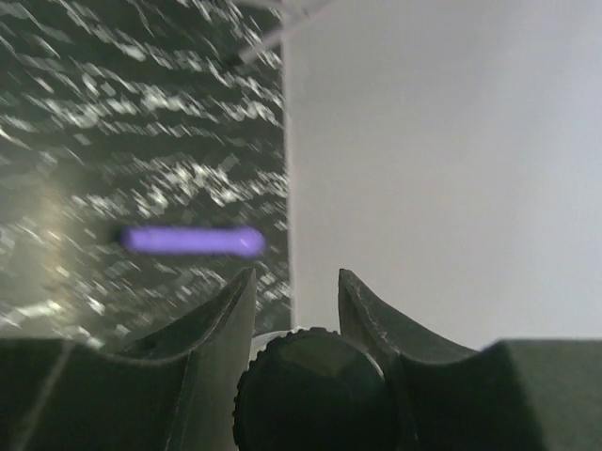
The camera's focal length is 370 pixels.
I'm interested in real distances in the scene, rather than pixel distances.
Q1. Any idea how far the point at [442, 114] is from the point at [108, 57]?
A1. 19.6 inches.

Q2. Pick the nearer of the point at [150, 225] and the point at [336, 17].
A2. The point at [150, 225].

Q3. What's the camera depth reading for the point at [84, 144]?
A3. 15.7 inches.

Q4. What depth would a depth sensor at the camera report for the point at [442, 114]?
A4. 24.2 inches.

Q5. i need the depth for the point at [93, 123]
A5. 16.0 inches.

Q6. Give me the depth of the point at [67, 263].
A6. 15.2 inches.

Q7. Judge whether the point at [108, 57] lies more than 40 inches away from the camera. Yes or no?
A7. No.

